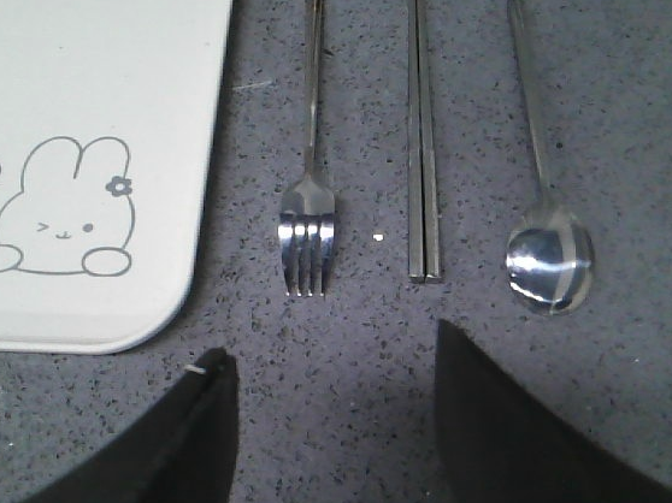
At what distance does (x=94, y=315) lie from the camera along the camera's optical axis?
0.792ft

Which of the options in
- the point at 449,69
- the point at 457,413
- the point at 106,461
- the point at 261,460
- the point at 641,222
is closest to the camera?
the point at 106,461

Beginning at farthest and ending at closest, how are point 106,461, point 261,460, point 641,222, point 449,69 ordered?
point 449,69, point 641,222, point 261,460, point 106,461

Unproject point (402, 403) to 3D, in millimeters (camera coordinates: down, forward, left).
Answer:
(59, 233, -26)

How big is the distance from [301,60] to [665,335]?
0.210 metres

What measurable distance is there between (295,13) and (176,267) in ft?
0.523

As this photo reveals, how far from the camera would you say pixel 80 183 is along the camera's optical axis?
26.8 cm

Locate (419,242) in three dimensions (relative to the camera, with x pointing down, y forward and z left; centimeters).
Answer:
(-0.4, 25.9, -3.7)

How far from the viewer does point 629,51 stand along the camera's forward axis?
31.3 centimetres

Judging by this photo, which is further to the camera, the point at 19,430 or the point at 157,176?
the point at 157,176

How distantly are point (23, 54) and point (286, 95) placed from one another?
5.37 inches

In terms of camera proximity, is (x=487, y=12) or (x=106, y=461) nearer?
(x=106, y=461)

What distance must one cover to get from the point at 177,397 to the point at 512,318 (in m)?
0.184

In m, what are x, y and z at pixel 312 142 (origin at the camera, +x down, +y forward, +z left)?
(-0.052, 0.279, 0.011)

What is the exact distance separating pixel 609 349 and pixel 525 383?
39 millimetres

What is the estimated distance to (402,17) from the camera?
31.9cm

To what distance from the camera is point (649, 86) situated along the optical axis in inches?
11.92

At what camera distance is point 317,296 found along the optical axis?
250mm

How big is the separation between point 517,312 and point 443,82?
12.4 cm

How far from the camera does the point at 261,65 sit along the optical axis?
30.3cm

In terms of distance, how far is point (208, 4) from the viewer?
31.7cm

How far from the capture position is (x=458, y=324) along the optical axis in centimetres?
24.7

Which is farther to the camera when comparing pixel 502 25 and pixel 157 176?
pixel 502 25
